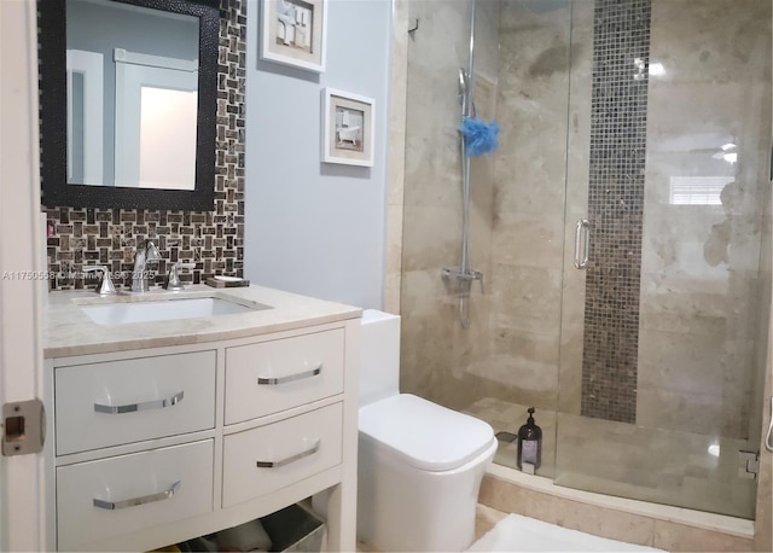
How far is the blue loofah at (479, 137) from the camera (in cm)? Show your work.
Edges: (475, 117), (475, 157)
Real size: about 20.1 cm
Size in pixels = 157 - 117 = 40 px
Focal length: about 600 px
Depth = focal length * real size / size in pixels = 600 * 20.1 / 40 = 301.5 cm
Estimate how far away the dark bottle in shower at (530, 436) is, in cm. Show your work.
Edges: (531, 407), (529, 472)
Real size: about 26.8 cm
Size in pixels = sqrt((531 - 529)^2 + (472 - 407)^2) = 65 px
Depth = focal length * real size / size in pixels = 600 * 26.8 / 65 = 247.4 cm
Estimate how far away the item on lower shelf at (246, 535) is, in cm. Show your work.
Edges: (215, 538), (269, 537)
Real size: about 15.2 cm
Size in pixels = sqrt((269 - 215)^2 + (538 - 537)^2) = 54 px
Depth = focal length * real size / size in pixels = 600 * 15.2 / 54 = 168.9 cm
